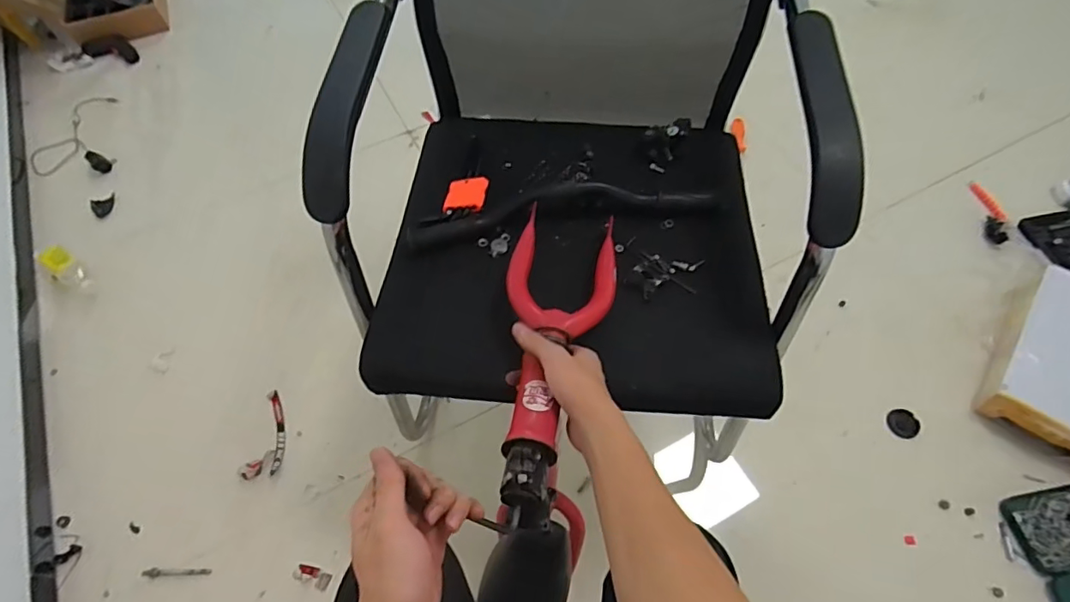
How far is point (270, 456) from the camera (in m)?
1.041
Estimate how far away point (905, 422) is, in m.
1.031
